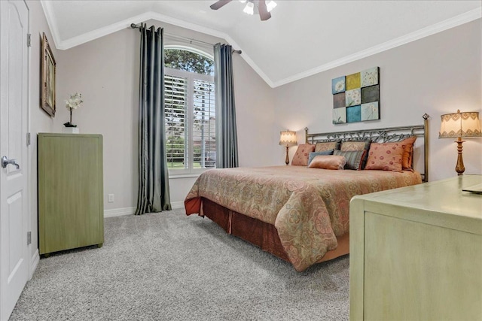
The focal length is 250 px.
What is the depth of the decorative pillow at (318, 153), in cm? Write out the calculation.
Edges: (308, 161), (333, 149)
Actual size ≈ 43.1 cm
Apparent size = √((333 - 308)² + (161 - 149)²) = 28 px
Distance = focal length · actual size / apparent size = 250 · 43.1 / 28 = 384.8 cm
